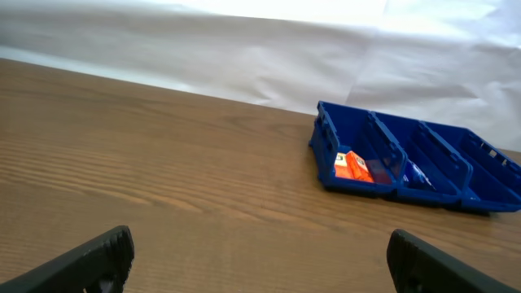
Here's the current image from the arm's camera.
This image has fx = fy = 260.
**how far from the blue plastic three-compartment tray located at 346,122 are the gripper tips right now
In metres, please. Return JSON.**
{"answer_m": 0.441}

